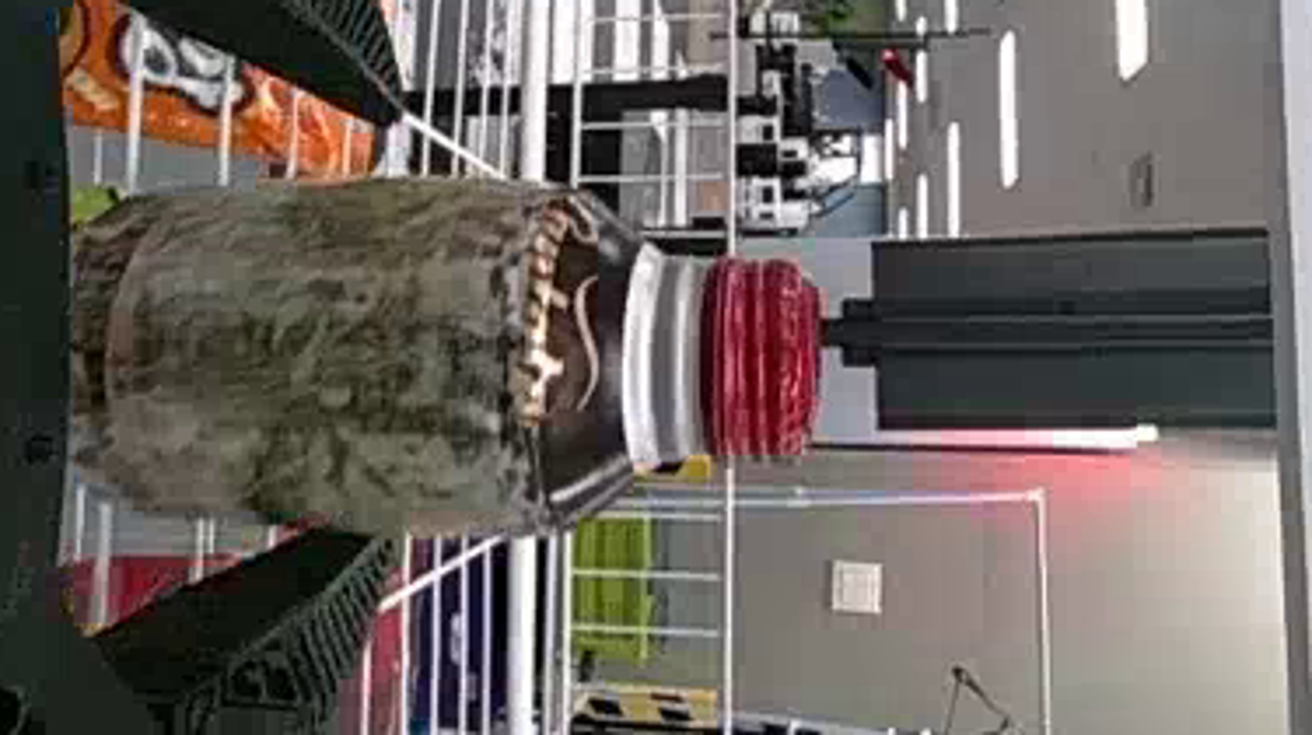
> After exchanging the two side halves of this picture, would the right half contain the red-capped bottle at (386, 358)?
yes
> If the gripper drifted off the red-capped bottle at (386, 358) and ended up over the red cap at (760, 299), which way did it drift, left or right?
right
